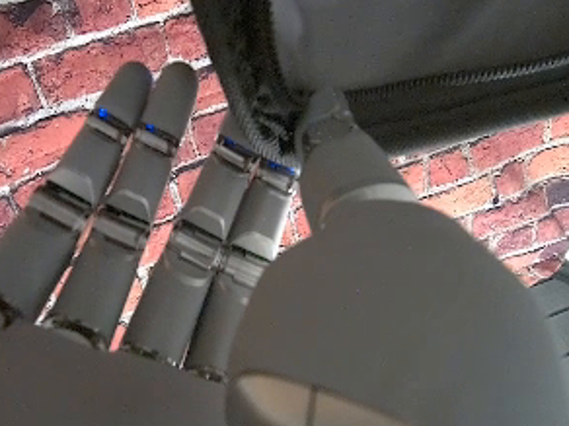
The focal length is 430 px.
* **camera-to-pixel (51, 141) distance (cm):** 57.5
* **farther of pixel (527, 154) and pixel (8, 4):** pixel (527, 154)
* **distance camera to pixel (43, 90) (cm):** 55.3
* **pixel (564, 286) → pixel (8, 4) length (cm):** 249.4
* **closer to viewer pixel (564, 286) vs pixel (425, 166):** pixel (425, 166)
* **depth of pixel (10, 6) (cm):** 51.2
